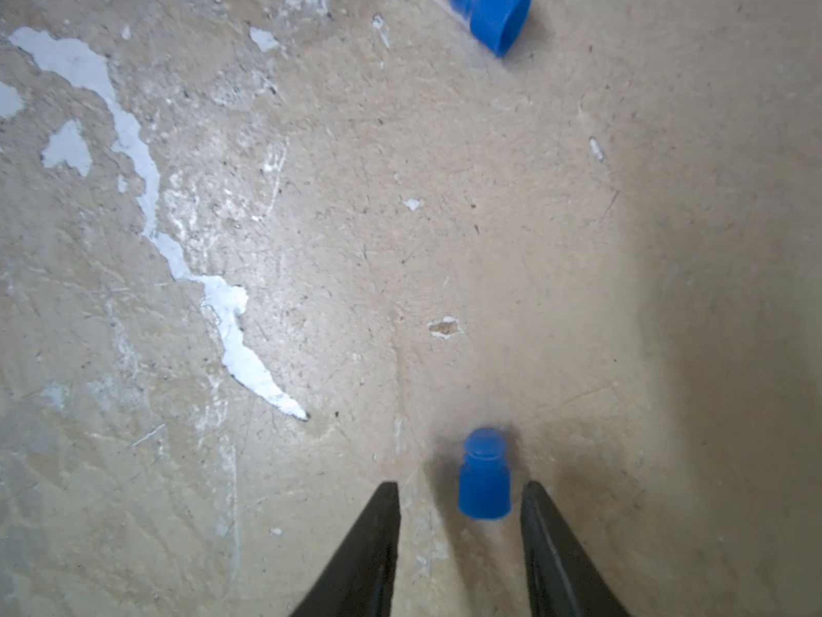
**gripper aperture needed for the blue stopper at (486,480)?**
Close to 1.5 centimetres.

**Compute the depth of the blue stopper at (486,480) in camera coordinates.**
That's 10.2 centimetres.

